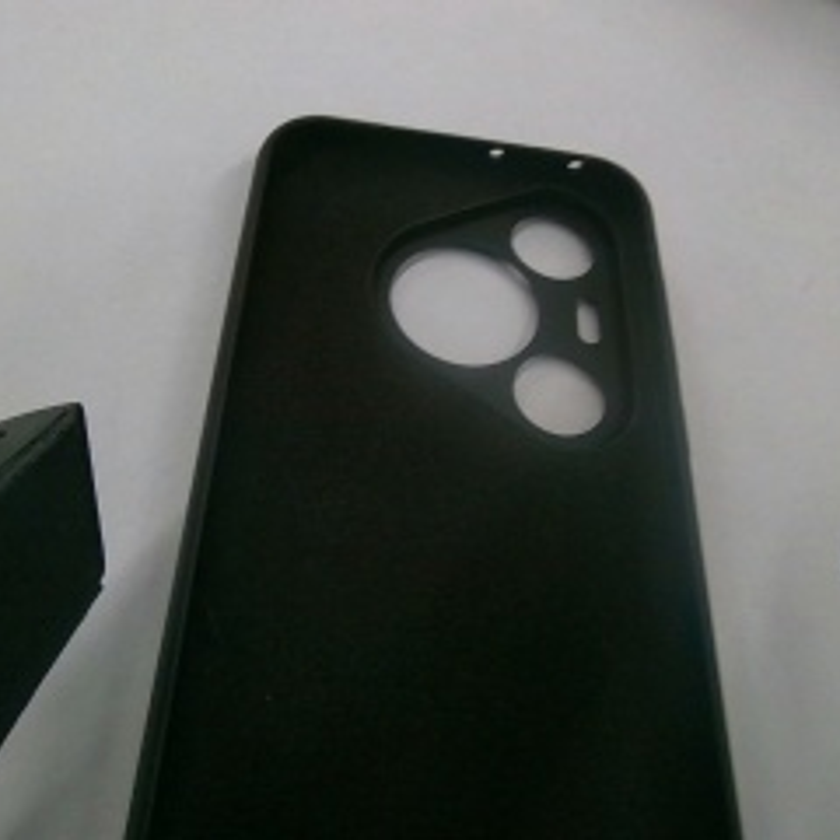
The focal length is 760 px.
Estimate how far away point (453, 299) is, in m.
0.15
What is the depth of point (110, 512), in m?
0.12
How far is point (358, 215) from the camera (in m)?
0.15
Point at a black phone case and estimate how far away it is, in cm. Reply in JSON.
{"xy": [435, 677], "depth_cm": 11.0}
